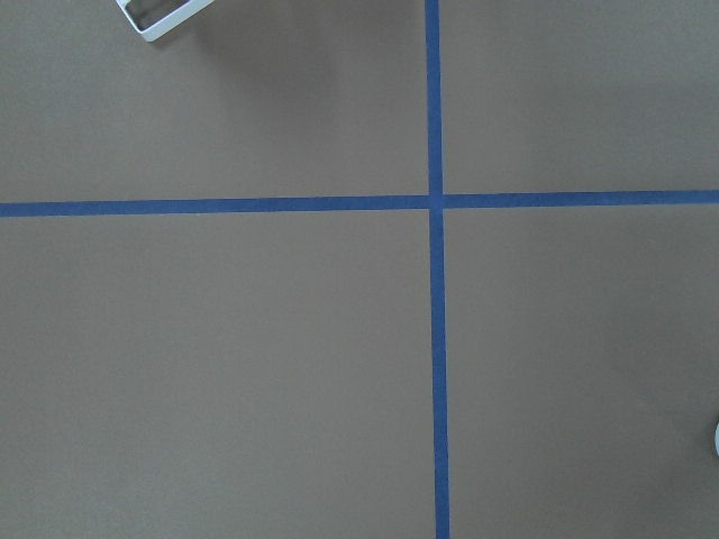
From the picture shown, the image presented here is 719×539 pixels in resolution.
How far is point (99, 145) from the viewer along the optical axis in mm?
376

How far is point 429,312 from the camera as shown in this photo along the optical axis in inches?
14.68

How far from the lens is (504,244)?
372 millimetres

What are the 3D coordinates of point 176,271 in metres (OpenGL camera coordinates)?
(-0.132, 0.001, -0.376)

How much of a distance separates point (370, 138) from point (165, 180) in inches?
5.90

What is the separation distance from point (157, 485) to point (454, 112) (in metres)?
0.342

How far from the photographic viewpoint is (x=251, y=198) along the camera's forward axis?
37.5cm

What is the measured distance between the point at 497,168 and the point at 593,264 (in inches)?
3.80

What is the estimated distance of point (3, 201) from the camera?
377 millimetres

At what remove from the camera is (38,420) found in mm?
377

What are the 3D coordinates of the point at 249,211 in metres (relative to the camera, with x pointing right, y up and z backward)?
(-0.079, 0.044, -0.375)

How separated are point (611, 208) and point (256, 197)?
0.829 ft

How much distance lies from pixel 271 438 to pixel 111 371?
125 mm

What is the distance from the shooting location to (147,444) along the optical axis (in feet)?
1.234

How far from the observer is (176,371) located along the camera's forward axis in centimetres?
37.6

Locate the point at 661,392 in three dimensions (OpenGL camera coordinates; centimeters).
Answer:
(21.4, -8.5, -37.0)

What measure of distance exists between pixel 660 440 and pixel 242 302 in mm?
314

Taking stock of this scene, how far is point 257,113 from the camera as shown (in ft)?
1.229
